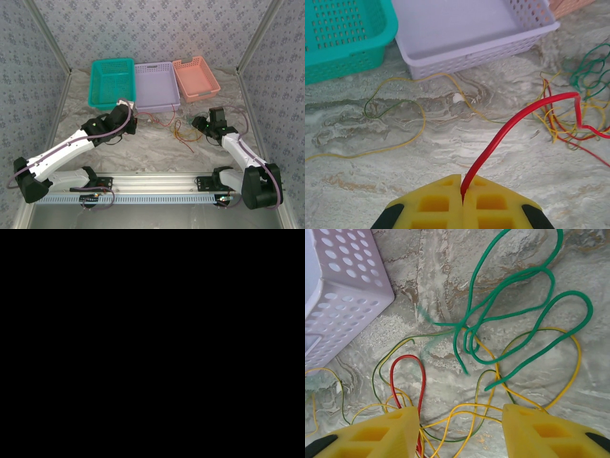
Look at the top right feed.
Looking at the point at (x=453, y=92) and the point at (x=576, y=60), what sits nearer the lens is the point at (x=453, y=92).
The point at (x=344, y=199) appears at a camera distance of 25.2 centimeters.
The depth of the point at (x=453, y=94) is 32.1 centimeters.
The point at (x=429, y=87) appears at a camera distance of 31.7 centimeters.
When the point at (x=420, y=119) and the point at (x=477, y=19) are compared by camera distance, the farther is the point at (x=477, y=19).
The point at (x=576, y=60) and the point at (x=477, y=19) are 22.4 centimeters apart.
